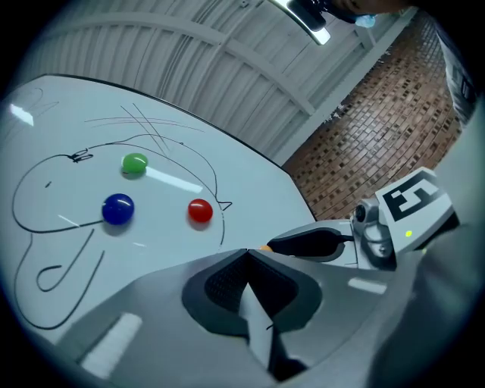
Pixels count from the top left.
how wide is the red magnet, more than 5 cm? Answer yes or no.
No
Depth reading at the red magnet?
Looks like 11.7 cm.
